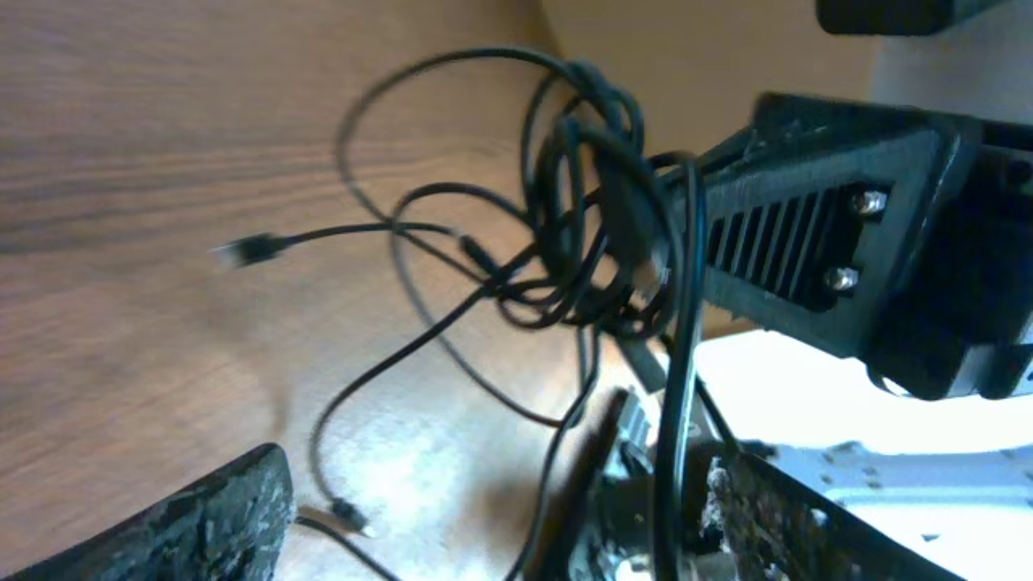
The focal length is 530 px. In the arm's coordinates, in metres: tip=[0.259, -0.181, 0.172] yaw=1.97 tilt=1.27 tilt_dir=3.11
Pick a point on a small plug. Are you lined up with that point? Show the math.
Small plug: pixel (255, 249)
Where the gripper would land, going straight down: (98, 555)
Gap right in the image ≈ 0.015 m
Gap up in the image ≈ 0.151 m
Image right, in the arm's axes = (cos(yaw), sin(yaw)) = (cos(1.97), sin(1.97)) = (-0.389, 0.921)
Image up, in the arm's axes = (-sin(yaw), cos(yaw)) = (-0.921, -0.389)
Move = gap right · image right + gap up · image up = 0.015 · (-0.389, 0.921) + 0.151 · (-0.921, -0.389) = (-0.145, -0.045) m
Target = tip + move = (0.259, -0.181) + (-0.145, -0.045) = (0.114, -0.226) m
Length of the move = √((-0.145)² + (-0.045)²) = 0.152 m
Lined up (within 0.02 m)? 0.152 ≥ 0.02, so no
